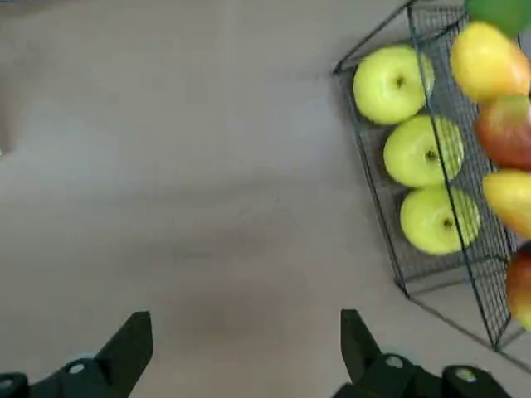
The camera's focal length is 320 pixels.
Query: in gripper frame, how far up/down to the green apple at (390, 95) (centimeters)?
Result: Up: 16.6 cm
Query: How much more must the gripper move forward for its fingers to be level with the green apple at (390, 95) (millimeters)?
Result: 313 mm
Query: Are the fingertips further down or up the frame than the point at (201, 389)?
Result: Up
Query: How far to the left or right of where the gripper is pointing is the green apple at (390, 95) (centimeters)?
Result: Right: 18.0 cm
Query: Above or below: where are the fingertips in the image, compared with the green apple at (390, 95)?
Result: Below
